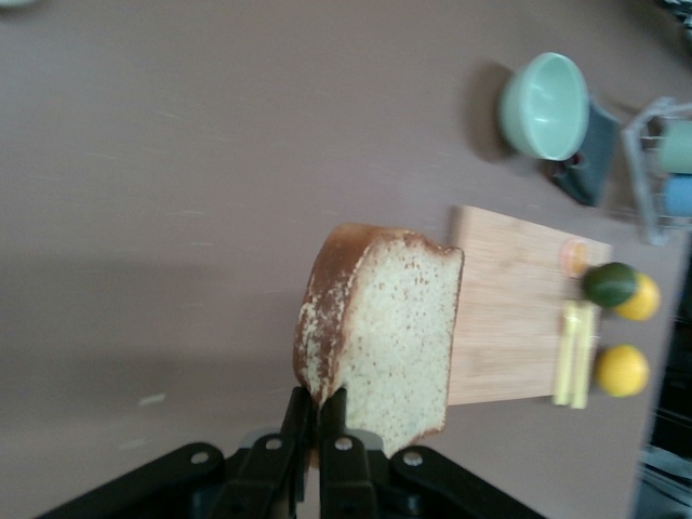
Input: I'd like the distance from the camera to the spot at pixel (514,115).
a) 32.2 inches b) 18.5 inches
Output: b
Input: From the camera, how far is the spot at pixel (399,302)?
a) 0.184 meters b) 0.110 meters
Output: a
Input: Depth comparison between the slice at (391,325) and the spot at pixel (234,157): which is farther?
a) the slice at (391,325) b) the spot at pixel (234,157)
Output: b
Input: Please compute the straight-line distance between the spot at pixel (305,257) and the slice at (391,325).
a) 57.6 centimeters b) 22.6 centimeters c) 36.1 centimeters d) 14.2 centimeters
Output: b
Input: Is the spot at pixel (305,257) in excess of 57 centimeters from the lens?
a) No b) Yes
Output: a
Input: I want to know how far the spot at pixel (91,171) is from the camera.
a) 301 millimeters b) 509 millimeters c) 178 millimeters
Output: a
